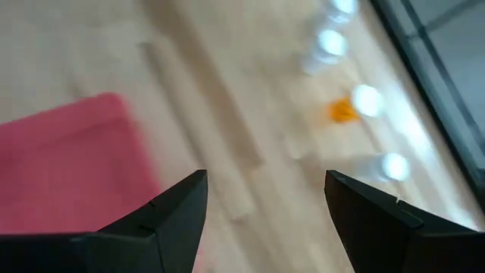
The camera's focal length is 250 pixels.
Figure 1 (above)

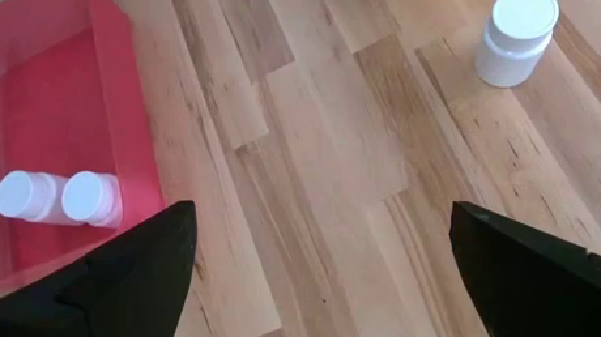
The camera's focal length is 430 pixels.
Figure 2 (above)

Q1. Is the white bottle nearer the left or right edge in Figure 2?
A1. right

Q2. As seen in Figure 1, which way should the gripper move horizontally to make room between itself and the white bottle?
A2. left

